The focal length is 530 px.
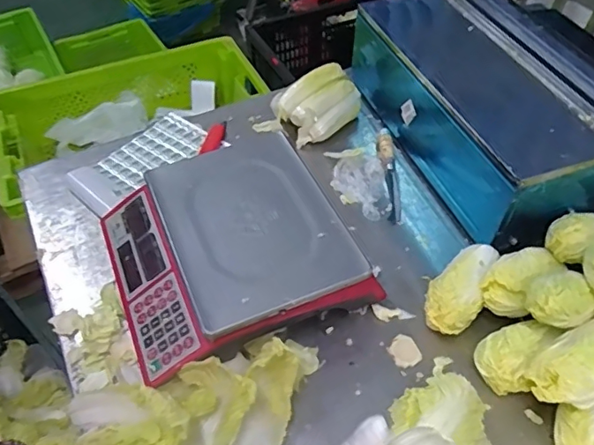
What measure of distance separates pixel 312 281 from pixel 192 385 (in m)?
0.19

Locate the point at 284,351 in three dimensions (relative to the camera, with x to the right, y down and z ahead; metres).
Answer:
(-0.014, 0.150, 0.621)

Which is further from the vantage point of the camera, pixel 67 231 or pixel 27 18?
pixel 27 18

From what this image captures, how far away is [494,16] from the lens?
0.95 metres

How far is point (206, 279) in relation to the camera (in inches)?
25.56

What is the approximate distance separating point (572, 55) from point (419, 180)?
0.32m

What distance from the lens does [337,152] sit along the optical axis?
3.036 ft

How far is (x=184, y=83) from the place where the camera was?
1308 millimetres

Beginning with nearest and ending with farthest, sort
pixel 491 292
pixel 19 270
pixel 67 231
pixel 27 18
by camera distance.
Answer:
pixel 491 292 < pixel 67 231 < pixel 19 270 < pixel 27 18

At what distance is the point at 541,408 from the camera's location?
0.64 meters

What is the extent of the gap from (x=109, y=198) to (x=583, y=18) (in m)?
1.72

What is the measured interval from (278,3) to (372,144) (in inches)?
64.21

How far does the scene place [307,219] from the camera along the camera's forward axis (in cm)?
70.3

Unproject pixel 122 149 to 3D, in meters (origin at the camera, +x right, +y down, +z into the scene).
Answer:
(-0.295, -0.124, 0.902)

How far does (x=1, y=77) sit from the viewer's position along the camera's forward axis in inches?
64.27

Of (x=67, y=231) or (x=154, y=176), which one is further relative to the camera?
(x=67, y=231)

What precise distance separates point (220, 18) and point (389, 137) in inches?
65.86

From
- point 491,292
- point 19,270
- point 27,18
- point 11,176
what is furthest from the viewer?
point 27,18

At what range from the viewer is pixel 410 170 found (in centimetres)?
92.4

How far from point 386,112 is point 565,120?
1.066 feet

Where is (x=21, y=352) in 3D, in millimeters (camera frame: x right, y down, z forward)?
(-569, 268, 1106)

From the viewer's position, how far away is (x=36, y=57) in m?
1.76

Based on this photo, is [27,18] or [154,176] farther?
[27,18]
